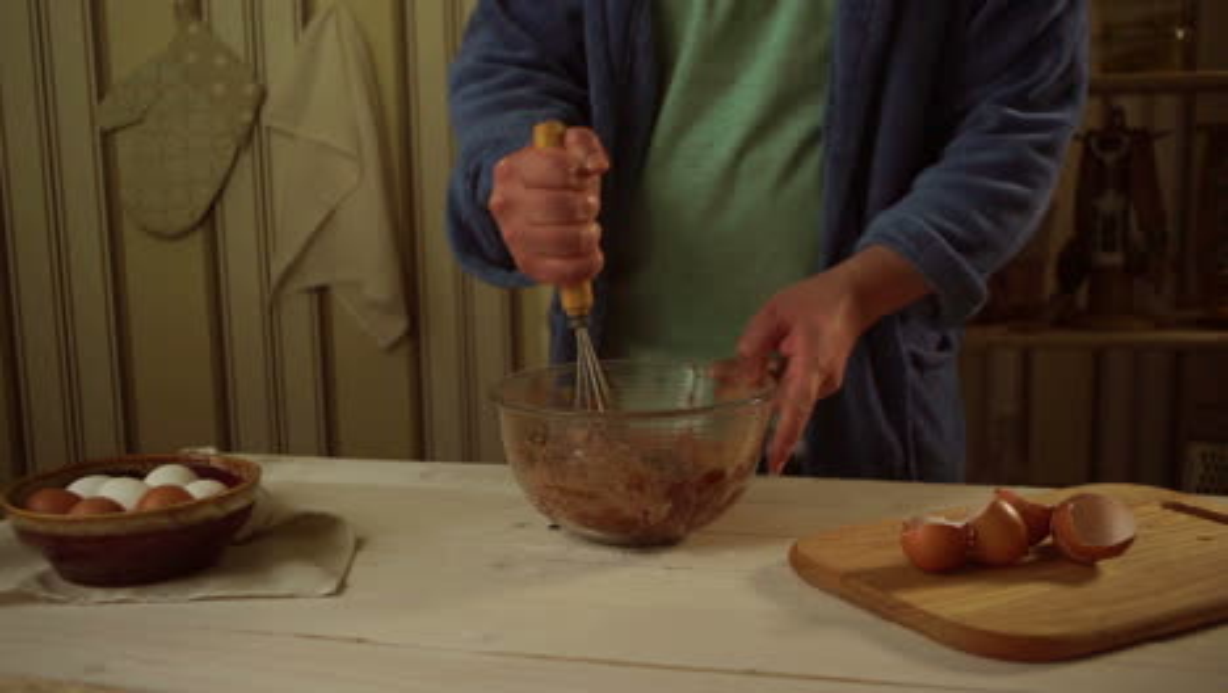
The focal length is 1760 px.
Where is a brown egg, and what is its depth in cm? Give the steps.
Location: (1092, 528)
Edge pixels: (1053, 526), (1134, 528)
Apparent size = sqrt((1134 - 1053)^2 + (528 - 526)^2) = 81 px
True size: about 4.4 cm
Distance from the camera = focal length * true size / apparent size = 1760 * 4.4 / 81 = 95.6 cm
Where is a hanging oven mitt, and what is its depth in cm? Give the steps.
Location: (179, 127)
Edge pixels: (150, 229), (208, 30)
Apparent size = sqrt((208 - 150)^2 + (229 - 30)^2) = 207 px
True size: about 26.5 cm
Distance from the camera = focal length * true size / apparent size = 1760 * 26.5 / 207 = 225.3 cm
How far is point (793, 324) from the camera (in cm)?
107.8
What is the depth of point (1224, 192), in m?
1.93
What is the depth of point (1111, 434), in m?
2.18
